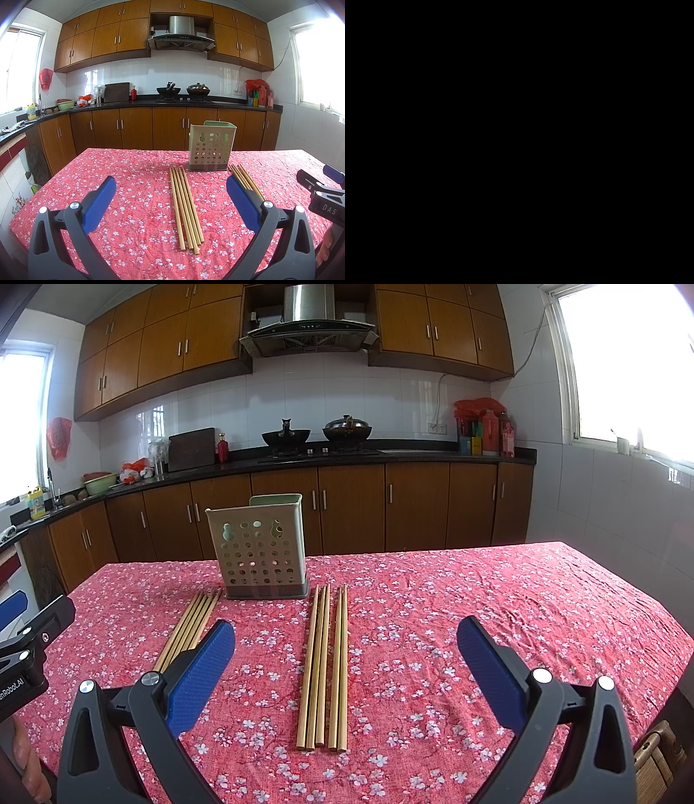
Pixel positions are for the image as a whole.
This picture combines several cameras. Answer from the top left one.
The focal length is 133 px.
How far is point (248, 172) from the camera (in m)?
0.374
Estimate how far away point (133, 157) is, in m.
0.466
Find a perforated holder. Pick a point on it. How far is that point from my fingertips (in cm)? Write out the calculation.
Where the fingertips would meet: pixel (171, 175), depth ≈ 13.1 cm
Perforated holder: pixel (210, 146), depth ≈ 36.6 cm
Ahead = object depth - fingertip depth = 36.6 - 13.1 = 23.5 cm
Right of the fingertips ≈ 11.0 cm
Down from the fingertips ≈ -1.8 cm
Distance = √(ahead² + right² + down²) = √(23.5² + 11.0² + (-1.8)²) = 26.0 cm
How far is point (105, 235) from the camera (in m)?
0.168
